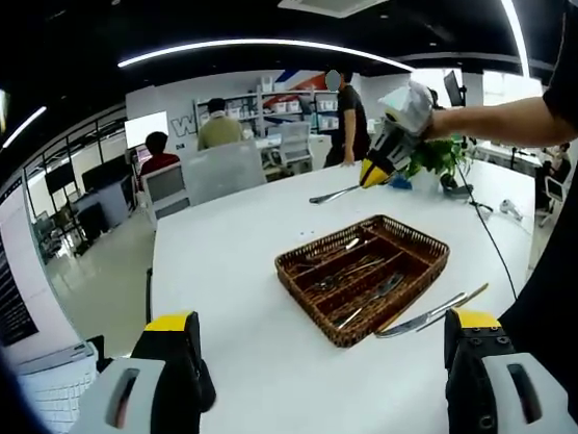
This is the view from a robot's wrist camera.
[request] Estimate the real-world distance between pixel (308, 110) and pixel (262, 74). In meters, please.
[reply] 2.026 meters
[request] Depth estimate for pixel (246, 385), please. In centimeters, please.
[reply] 26.6 centimeters
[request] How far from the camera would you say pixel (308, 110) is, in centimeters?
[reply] 369.8 centimeters
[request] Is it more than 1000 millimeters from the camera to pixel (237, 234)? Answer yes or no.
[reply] No
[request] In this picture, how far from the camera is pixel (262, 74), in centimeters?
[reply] 453.2 centimeters
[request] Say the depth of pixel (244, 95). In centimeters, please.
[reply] 452.7 centimeters
